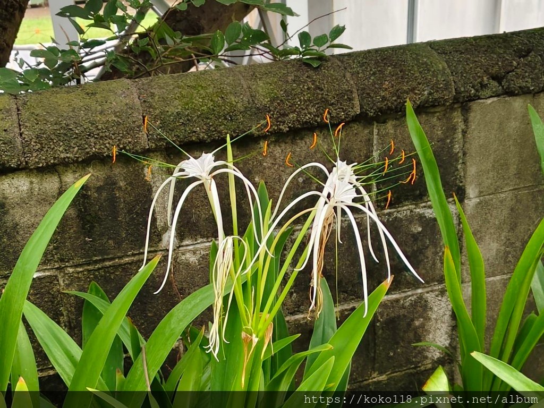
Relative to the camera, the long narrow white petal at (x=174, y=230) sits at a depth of 43 inches.
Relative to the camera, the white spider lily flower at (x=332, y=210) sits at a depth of 42 inches.
